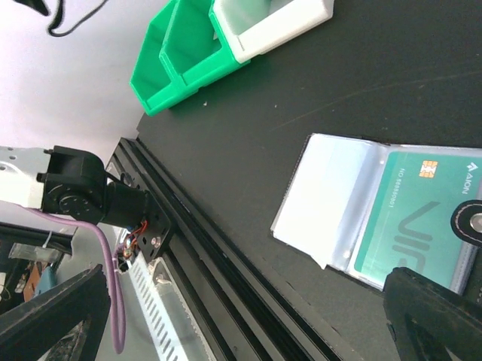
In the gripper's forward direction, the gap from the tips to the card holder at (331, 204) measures 5 inches.
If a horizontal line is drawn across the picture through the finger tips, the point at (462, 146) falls above it.
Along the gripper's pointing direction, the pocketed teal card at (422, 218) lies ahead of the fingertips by 3 inches.
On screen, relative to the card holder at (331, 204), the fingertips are lower.
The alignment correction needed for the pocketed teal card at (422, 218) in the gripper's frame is 4 inches to the right and 1 inch down.
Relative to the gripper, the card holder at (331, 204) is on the right.
